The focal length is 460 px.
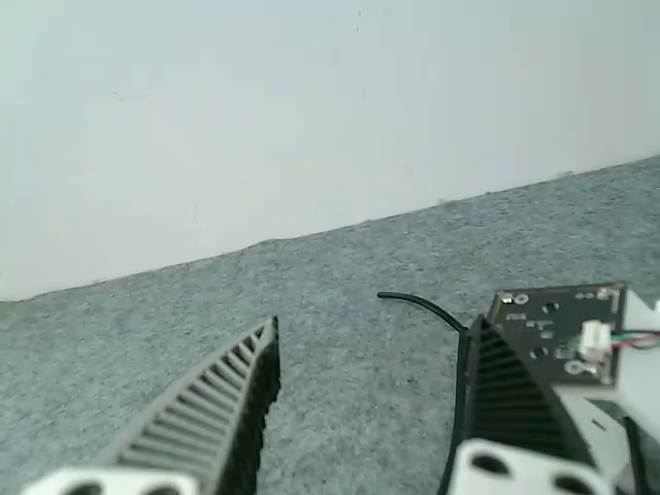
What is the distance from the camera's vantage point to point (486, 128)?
0.420m

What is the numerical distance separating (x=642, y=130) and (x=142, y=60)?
0.442 metres

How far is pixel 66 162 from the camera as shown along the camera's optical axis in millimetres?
437

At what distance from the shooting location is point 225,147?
42.9 cm

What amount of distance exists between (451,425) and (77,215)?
401mm

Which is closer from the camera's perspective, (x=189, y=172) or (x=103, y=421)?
(x=103, y=421)

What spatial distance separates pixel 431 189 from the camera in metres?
0.451

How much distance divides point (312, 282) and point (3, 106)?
317 millimetres

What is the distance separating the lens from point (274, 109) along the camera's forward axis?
1.350ft

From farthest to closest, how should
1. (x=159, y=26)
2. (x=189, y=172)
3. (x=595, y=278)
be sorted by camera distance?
(x=189, y=172), (x=159, y=26), (x=595, y=278)

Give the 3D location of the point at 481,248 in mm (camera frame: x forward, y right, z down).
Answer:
(384, 126, -1)

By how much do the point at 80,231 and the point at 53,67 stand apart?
157 mm

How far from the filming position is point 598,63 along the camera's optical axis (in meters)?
0.392

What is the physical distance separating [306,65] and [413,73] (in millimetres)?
90

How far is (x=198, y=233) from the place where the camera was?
47.4cm

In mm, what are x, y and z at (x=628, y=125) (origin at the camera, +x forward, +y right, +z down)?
(416, 268, -111)

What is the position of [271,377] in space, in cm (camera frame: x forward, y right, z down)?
(11.3, -1.4, 3.1)

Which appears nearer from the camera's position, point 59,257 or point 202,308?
point 202,308

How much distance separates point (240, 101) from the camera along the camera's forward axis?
408 mm

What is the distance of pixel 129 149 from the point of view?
16.92 inches

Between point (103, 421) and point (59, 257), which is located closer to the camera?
point (103, 421)

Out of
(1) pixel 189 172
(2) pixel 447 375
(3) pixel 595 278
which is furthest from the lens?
(1) pixel 189 172

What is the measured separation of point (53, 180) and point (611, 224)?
493mm
